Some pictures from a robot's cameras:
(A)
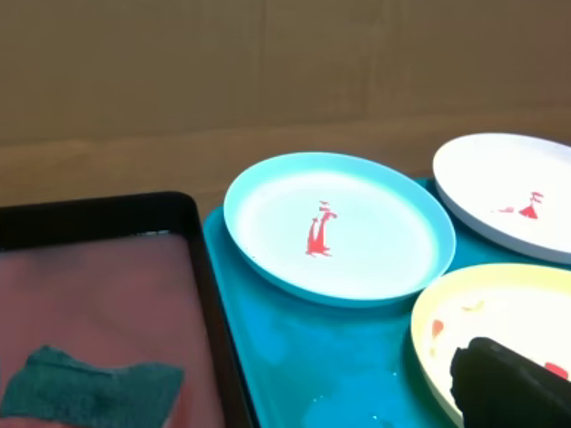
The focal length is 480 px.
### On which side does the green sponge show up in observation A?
left

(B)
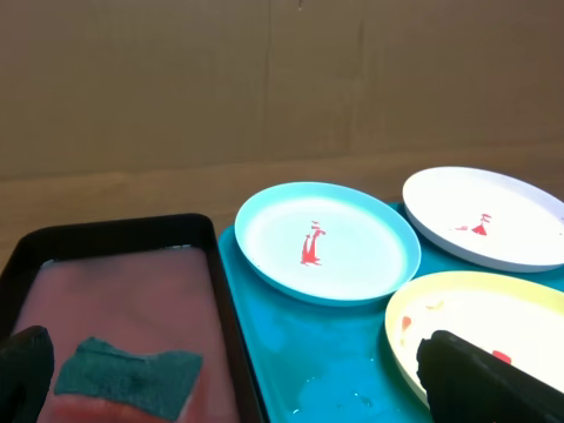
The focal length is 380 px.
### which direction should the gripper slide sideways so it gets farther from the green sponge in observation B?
right

